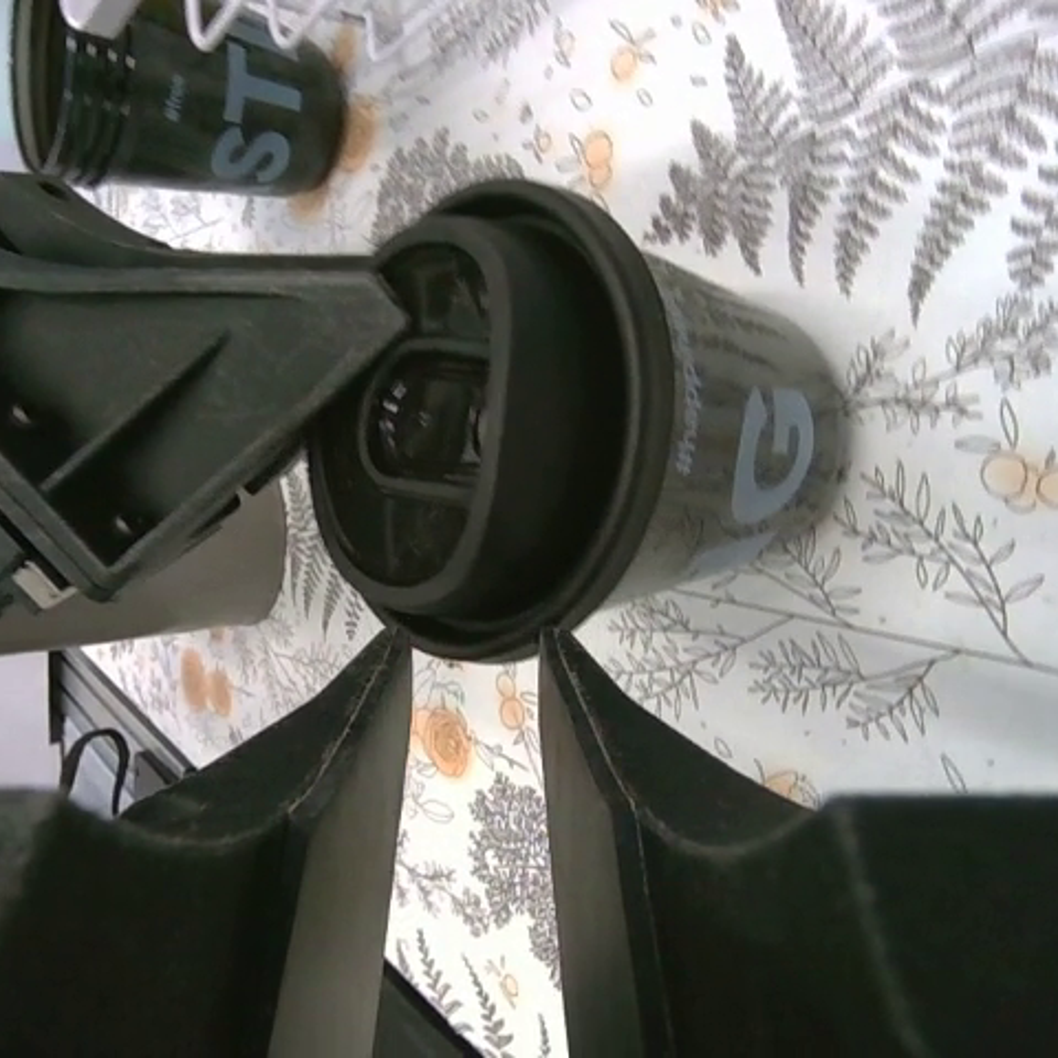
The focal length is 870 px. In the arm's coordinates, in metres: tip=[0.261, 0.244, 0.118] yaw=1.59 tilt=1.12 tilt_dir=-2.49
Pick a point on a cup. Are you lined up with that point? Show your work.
Cup: pixel (591, 430)
Spot straight below the gripper: (806, 597)
Offset right in the image: about 0.013 m, after correcting for the viewing angle (in raw pixels, the point is left of the landing spot)
Offset up in the image: about 0.038 m
Image right, in the arm's axes = (cos(yaw), sin(yaw)) = (cos(1.59), sin(1.59)) = (-0.019, 1.000)
Image up, in the arm's axes = (-sin(yaw), cos(yaw)) = (-1.000, -0.019)
Move = offset right * image right + offset up * image up = 0.013 * (-0.019, 1.000) + 0.038 * (-1.000, -0.019) = (-0.038, 0.012) m
Target = tip + move = (0.261, 0.244) + (-0.038, 0.012) = (0.223, 0.256) m
Length of the move = sqrt((-0.038)^2 + 0.012^2) = 0.040 m
Lined up (within 0.02 m)? 0.040 >= 0.02, so no
